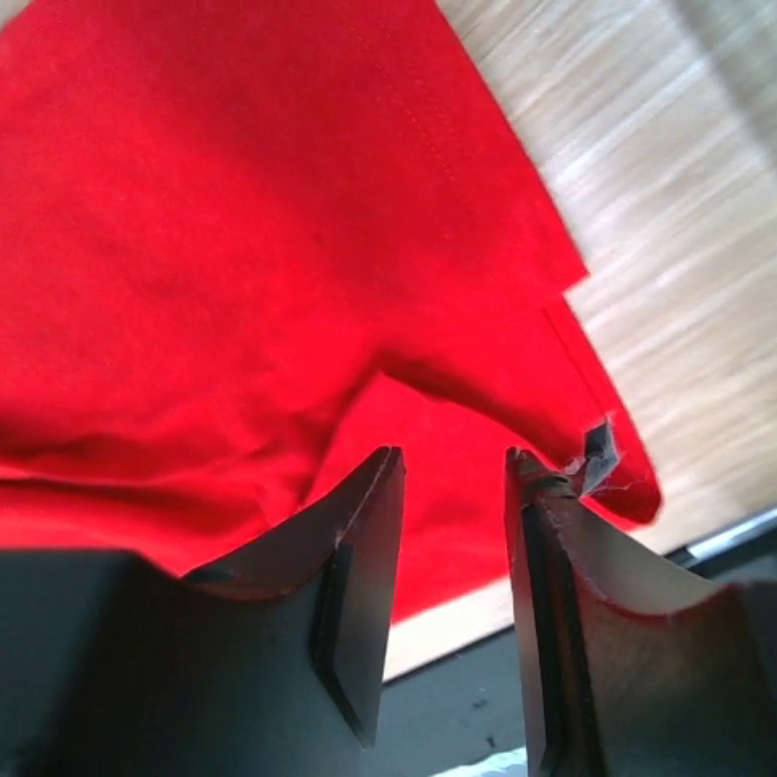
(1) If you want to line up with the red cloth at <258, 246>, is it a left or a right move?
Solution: left
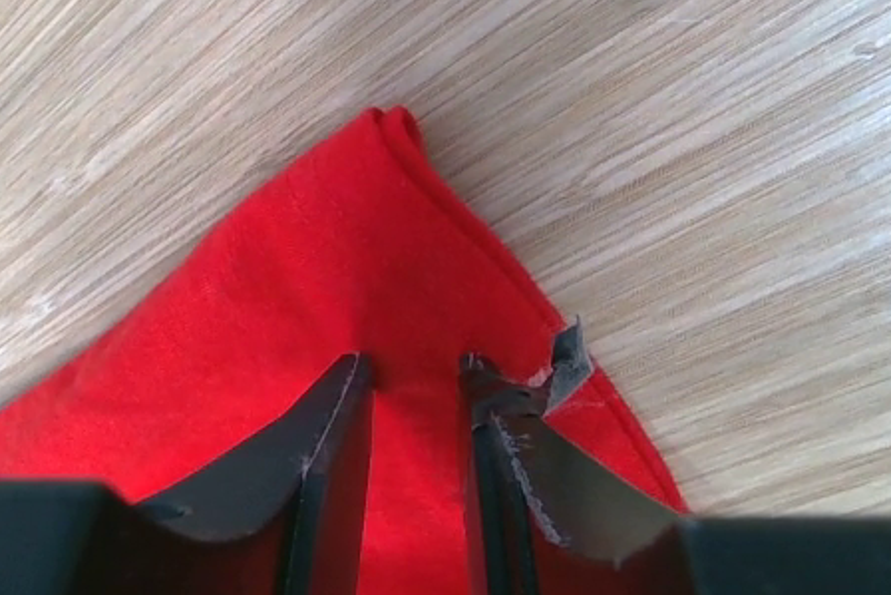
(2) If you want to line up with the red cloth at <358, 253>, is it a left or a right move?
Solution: left
